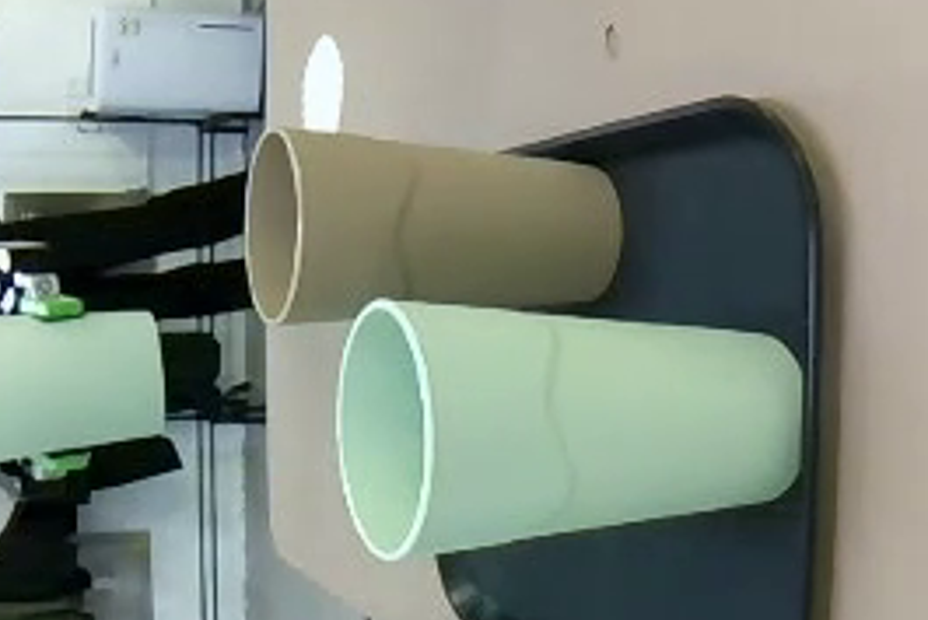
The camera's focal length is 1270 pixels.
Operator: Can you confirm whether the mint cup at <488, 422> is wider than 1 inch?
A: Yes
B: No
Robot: A
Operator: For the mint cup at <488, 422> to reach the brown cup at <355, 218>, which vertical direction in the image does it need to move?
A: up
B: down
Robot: A
